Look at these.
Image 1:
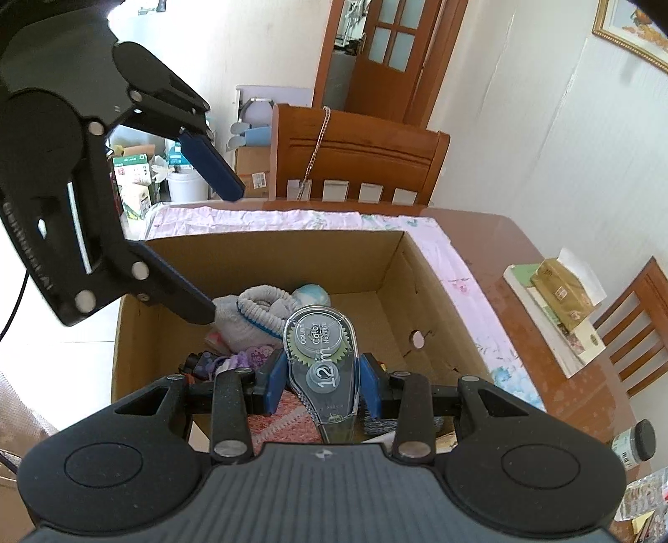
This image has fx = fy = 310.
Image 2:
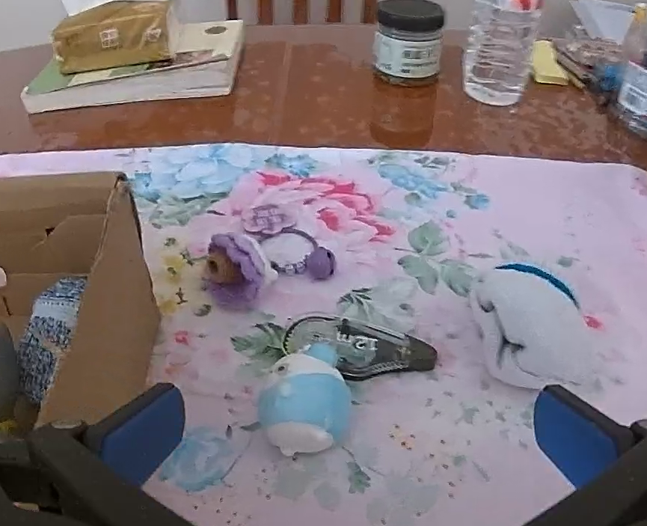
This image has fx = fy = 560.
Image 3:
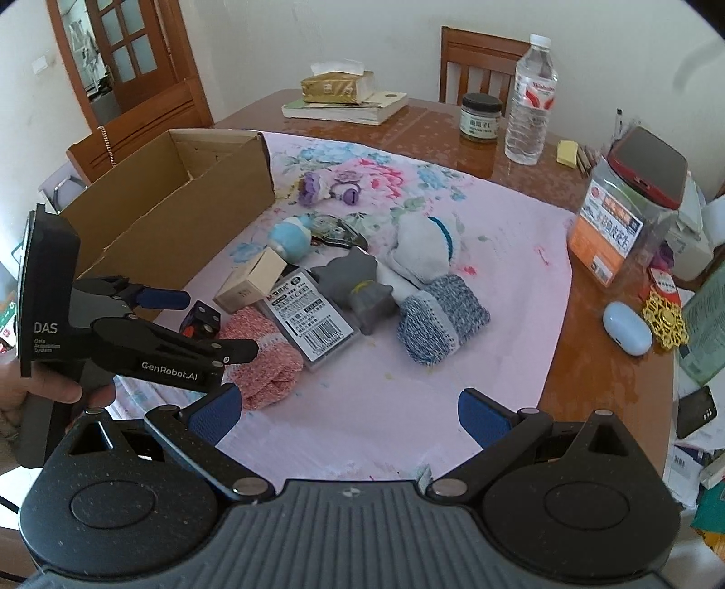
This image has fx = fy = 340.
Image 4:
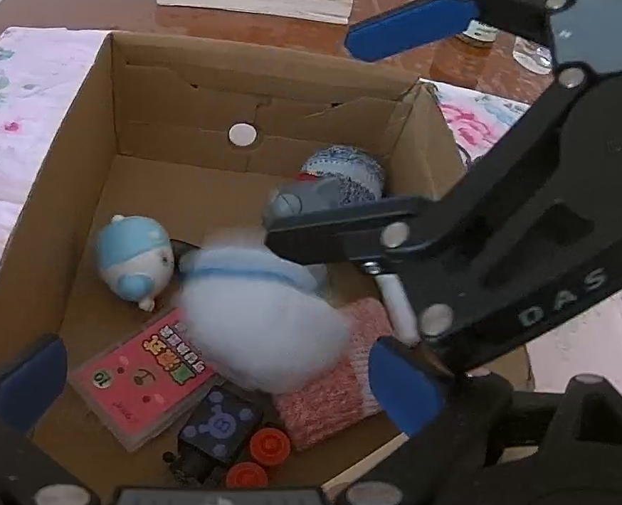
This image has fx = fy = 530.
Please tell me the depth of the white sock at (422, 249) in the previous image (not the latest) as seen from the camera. 11.7 inches
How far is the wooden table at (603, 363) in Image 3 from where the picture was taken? 9.9 inches
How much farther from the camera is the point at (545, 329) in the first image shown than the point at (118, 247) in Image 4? 5.9 inches
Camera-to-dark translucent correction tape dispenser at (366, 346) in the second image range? 12.0 inches
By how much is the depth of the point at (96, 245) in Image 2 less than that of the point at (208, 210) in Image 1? 6.6 inches
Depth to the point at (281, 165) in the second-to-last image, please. 19.8 inches
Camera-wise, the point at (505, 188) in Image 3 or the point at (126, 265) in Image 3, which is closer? the point at (126, 265) in Image 3
